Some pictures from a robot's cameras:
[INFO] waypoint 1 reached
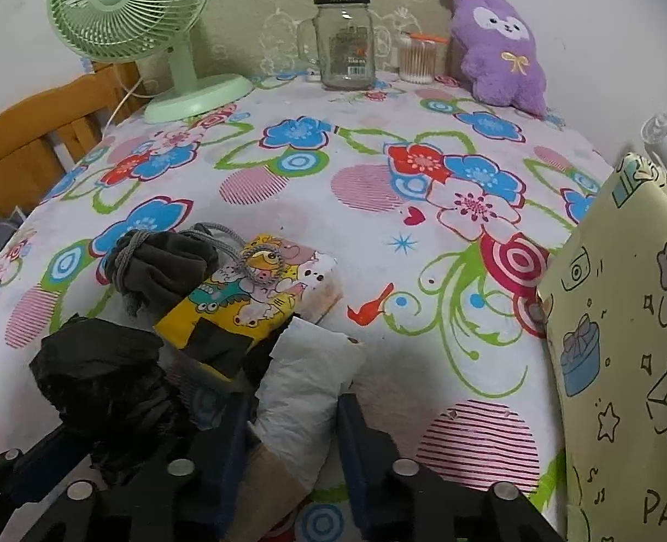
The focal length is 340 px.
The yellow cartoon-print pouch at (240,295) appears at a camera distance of 13.9 centimetres.
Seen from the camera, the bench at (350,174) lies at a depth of 24.7 centimetres.
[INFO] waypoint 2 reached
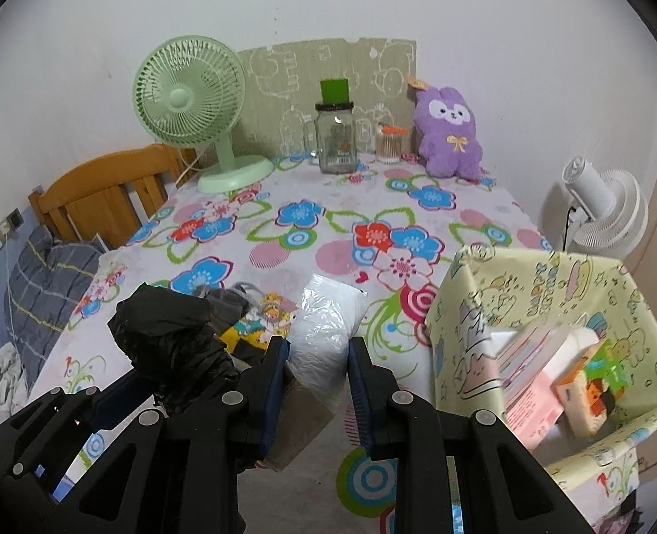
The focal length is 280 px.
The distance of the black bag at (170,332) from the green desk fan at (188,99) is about 40.8 centimetres.
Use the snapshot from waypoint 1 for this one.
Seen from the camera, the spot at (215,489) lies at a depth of 6.3 centimetres.
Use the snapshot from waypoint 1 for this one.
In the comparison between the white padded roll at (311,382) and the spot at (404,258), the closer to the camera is the white padded roll at (311,382).
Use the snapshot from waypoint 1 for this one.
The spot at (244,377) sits 11.6 centimetres from the camera.
